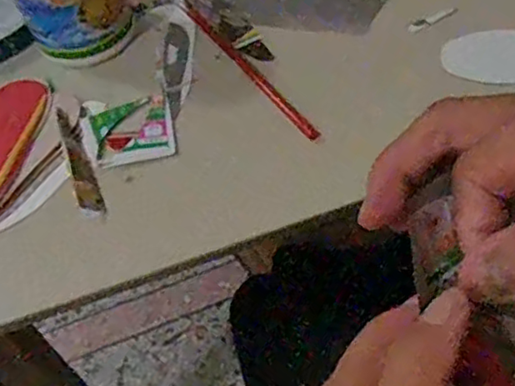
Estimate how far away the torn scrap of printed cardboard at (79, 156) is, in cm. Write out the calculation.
Edge pixels: (59, 107), (94, 215)
Real size ≈ 7.1 cm
Size in the image = √((94 − 59)² + (215 − 107)²) = 114 px
Focal length ≈ 630 px
Depth = focal length × real size ÷ size in the image = 630 × 7.1 ÷ 114 = 39.2 cm
